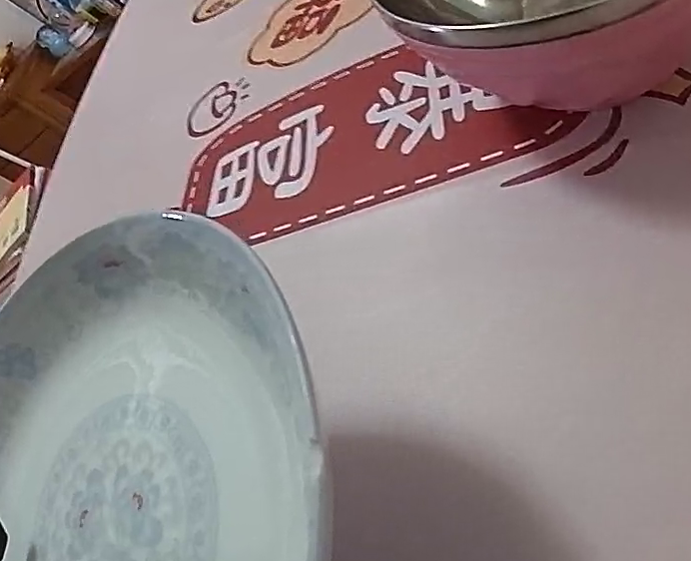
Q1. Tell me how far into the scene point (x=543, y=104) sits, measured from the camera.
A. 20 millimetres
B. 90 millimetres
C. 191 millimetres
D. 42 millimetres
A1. C. 191 millimetres

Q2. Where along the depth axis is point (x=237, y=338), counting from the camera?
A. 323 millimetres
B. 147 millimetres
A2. B. 147 millimetres

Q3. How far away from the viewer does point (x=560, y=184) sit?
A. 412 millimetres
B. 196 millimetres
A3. B. 196 millimetres

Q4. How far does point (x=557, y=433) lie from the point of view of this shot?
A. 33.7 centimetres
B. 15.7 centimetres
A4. B. 15.7 centimetres

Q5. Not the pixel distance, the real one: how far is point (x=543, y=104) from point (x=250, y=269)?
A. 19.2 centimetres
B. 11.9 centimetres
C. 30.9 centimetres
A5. B. 11.9 centimetres

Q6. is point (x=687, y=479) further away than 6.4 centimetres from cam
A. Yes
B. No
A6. A. Yes

